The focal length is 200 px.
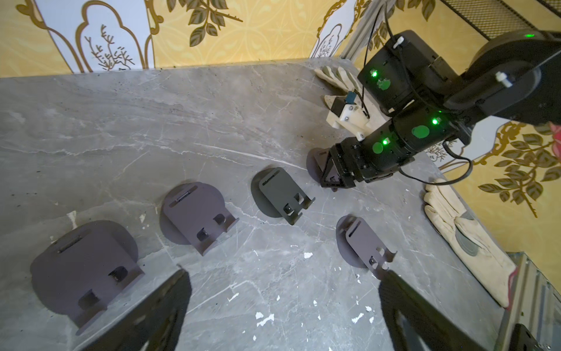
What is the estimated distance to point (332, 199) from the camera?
371 mm

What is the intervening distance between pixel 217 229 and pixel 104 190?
0.491 ft

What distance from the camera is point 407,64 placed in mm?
195

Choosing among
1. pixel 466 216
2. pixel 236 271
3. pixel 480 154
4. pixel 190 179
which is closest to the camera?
pixel 236 271

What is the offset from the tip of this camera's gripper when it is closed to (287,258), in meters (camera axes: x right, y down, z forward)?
(0.009, 0.072, 0.196)

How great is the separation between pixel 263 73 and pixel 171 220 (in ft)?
1.210

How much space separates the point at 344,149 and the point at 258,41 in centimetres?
34.5

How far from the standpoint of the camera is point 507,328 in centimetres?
37.4

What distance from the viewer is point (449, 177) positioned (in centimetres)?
58.3

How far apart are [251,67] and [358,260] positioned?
0.444 metres

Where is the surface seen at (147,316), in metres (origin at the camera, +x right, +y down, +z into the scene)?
(-0.048, 0.049, 0.070)

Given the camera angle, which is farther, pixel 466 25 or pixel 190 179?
pixel 466 25

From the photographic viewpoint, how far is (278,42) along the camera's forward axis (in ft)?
1.653

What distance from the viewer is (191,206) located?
10.22 inches

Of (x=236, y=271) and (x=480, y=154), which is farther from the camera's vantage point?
(x=480, y=154)

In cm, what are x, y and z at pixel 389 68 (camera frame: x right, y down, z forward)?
(11.2, -9.9, 20.3)

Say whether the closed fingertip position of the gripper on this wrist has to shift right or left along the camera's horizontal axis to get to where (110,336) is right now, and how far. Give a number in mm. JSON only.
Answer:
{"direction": "left", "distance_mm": 53}

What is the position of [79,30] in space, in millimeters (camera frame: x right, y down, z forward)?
(-295, -191, 285)

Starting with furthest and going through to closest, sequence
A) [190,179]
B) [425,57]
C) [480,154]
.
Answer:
[480,154] > [190,179] > [425,57]

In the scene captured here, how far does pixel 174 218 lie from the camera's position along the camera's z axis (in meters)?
0.246

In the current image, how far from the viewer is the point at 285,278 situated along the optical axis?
0.910ft

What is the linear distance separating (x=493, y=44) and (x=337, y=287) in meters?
0.320

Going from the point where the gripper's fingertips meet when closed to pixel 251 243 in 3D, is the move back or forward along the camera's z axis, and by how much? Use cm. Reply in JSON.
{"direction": "forward", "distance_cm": 18.8}

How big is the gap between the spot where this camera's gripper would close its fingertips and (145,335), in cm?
5.5

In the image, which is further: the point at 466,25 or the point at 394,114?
the point at 466,25

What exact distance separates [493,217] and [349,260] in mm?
513

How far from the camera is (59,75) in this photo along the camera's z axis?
293 mm
